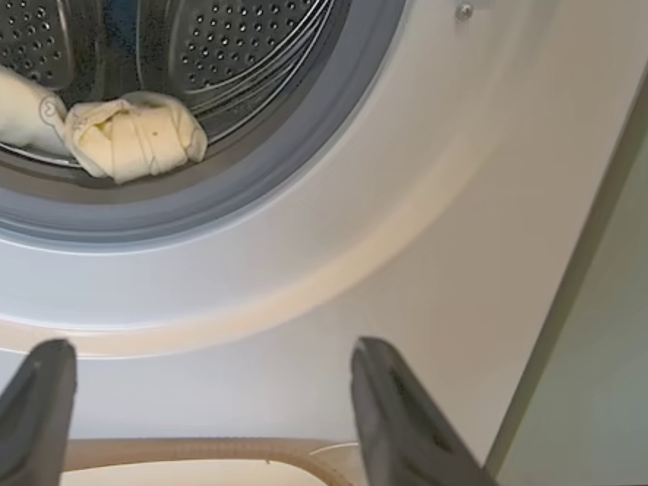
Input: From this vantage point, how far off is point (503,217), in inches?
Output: 17.4
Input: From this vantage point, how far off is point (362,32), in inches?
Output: 14.9
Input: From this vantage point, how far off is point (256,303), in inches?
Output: 18.5
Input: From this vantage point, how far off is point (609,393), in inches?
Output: 22.0
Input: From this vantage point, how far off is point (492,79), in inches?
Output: 15.9
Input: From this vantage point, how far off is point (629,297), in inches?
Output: 19.8
